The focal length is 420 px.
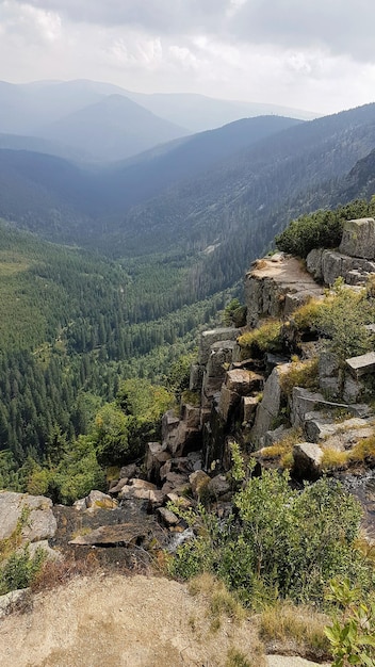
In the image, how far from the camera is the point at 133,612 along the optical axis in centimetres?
848

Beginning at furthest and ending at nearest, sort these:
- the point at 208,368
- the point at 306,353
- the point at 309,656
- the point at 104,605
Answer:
the point at 208,368 > the point at 306,353 > the point at 104,605 > the point at 309,656

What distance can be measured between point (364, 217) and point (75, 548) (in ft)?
83.2

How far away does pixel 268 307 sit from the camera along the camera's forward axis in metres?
26.8

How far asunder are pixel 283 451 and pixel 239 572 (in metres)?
6.20

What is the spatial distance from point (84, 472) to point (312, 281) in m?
24.8

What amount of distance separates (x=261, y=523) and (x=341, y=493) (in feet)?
6.21

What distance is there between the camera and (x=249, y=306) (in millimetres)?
29938

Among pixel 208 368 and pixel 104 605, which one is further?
pixel 208 368

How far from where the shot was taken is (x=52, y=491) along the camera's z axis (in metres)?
31.9

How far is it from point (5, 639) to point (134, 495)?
14650 millimetres

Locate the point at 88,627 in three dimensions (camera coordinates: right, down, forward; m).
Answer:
(-1.93, 5.76, 8.18)

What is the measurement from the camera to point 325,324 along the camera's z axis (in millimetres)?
17078

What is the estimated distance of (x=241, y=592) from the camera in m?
7.84

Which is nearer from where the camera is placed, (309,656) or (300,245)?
(309,656)

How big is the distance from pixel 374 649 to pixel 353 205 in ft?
96.9

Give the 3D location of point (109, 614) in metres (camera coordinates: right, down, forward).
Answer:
(-1.59, 5.71, 8.48)

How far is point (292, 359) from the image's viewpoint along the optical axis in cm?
1866

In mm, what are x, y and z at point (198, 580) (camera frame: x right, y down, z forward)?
(229, 5041, 8516)

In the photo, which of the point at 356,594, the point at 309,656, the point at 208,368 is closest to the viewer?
the point at 356,594

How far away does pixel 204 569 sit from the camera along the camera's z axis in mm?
8641

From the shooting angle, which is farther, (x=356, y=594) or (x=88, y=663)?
(x=88, y=663)

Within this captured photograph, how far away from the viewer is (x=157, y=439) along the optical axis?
33.1m
